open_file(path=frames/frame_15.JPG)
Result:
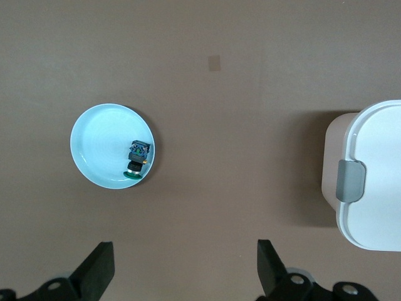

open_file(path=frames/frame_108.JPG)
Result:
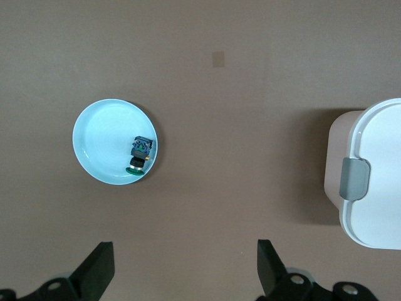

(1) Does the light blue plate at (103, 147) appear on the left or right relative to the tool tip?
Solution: left
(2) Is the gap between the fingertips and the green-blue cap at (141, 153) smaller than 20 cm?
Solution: No
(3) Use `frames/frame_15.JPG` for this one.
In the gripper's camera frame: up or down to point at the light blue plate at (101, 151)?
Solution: up
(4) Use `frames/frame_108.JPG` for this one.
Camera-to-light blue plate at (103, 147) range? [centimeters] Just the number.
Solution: 53.3
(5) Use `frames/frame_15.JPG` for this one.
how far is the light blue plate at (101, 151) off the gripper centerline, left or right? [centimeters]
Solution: 21.4 to the left
